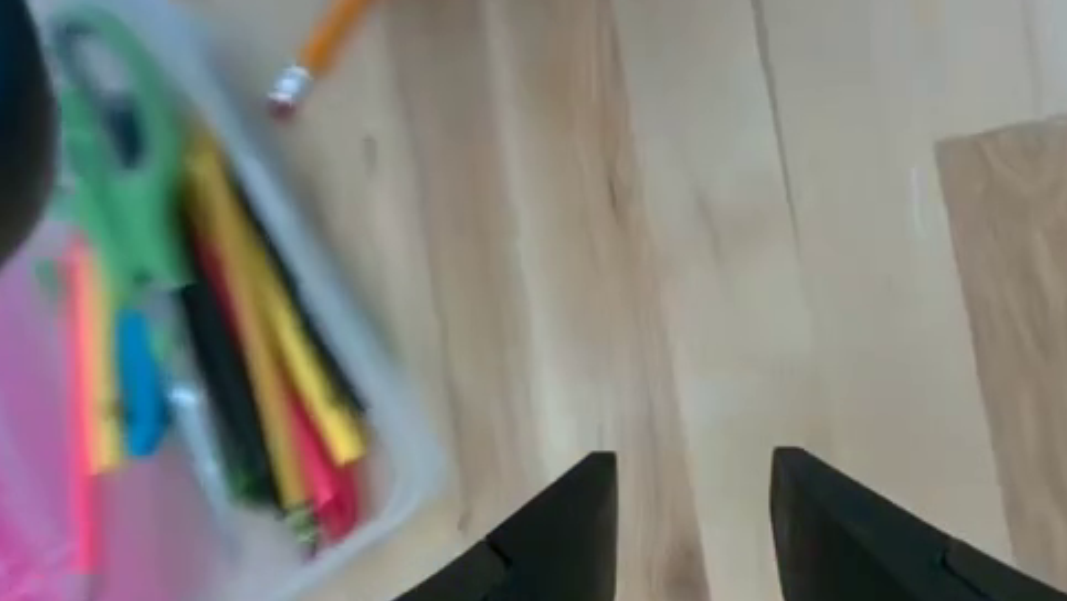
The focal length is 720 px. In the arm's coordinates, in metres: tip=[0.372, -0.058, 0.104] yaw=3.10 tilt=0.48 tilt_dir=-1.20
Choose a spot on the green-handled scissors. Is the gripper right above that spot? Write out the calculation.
Green-handled scissors: at (118, 138)
Spot straight below the gripper: (743, 457)
Error right in the picture ≈ -0.199 m
Error up in the picture ≈ 0.104 m
Picture right, in the arm's axes = (cos(yaw), sin(yaw)) = (cos(3.10), sin(3.10)) = (-0.999, 0.042)
Picture up, in the arm's axes = (-sin(yaw), cos(yaw)) = (-0.042, -0.999)
Move = error right × picture right + error up × picture up = -0.199 × (-0.999, 0.042) + 0.104 × (-0.042, -0.999) = (0.194, -0.112) m
New position = tip + move = (0.372, -0.058) + (0.194, -0.112) = (0.566, -0.170) m
Distance to move = √(0.194² + (-0.112)²) = 0.224 m
Lined up (within 0.02 m)? 0.224 ≥ 0.02, so no
